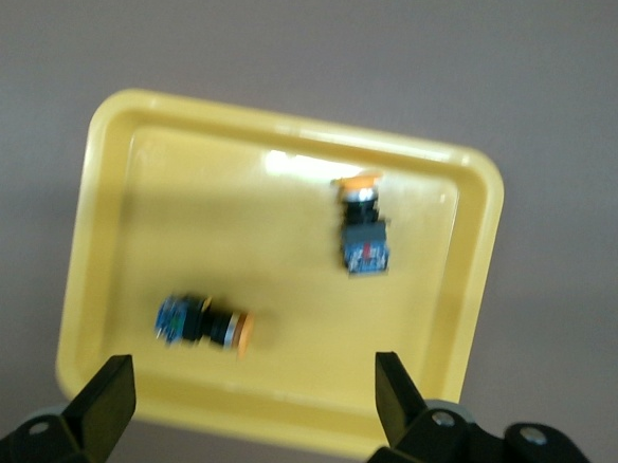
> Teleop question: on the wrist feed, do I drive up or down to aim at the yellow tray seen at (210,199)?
Up, in the camera frame.
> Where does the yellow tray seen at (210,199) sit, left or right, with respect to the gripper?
Pretty sure it's left.
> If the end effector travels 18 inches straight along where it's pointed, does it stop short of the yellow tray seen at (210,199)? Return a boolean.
False
